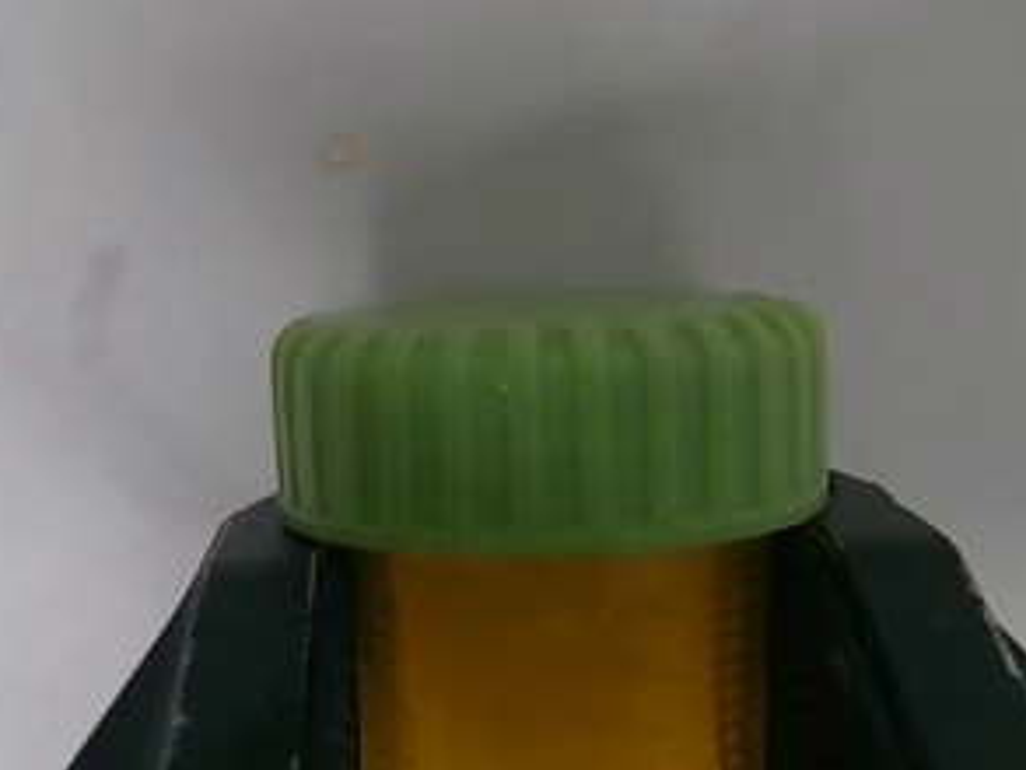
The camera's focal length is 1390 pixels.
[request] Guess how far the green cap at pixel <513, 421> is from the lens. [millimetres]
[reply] 72 millimetres
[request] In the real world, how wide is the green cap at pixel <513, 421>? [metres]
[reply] 0.014 metres
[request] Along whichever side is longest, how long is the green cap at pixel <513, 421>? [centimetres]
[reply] 3.2 centimetres
